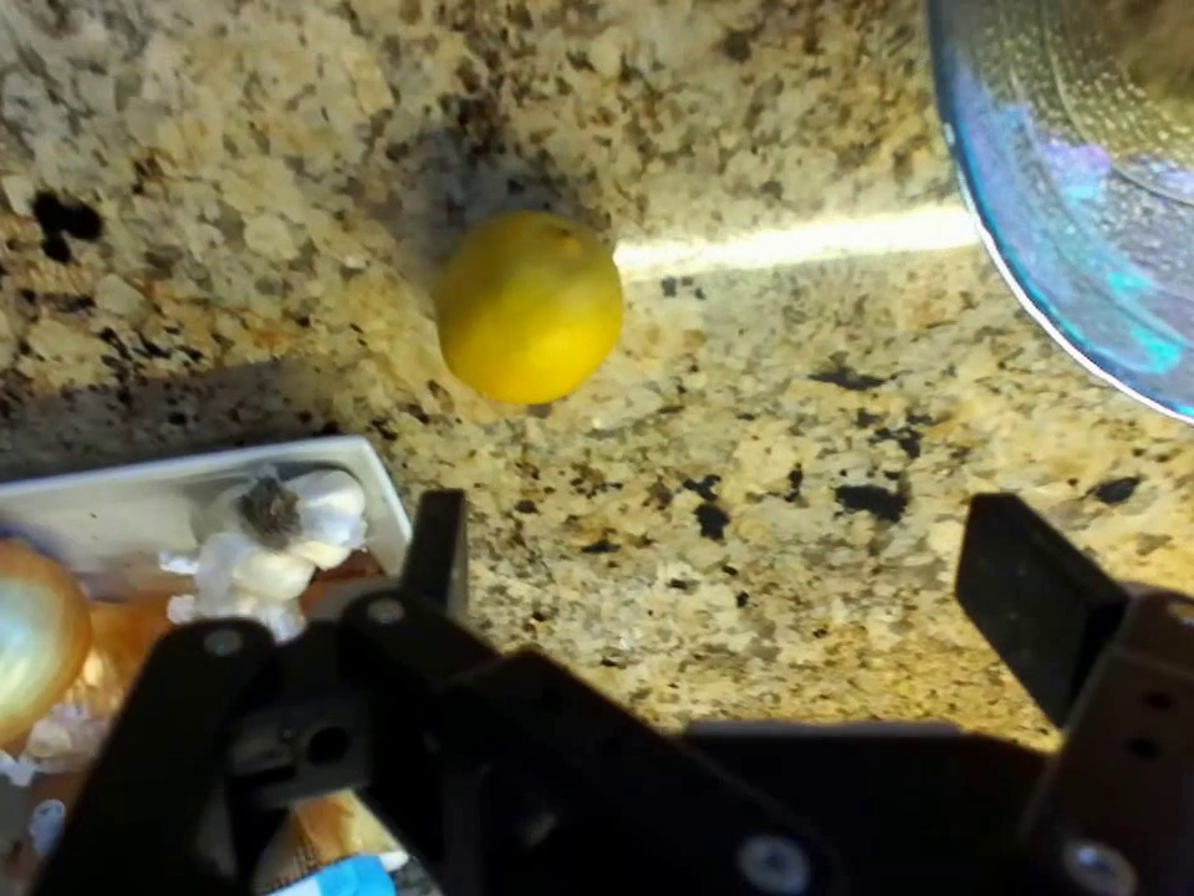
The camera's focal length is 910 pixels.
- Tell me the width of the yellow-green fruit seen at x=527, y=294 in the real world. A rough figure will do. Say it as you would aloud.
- five centimetres
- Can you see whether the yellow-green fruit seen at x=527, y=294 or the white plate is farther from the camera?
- the white plate
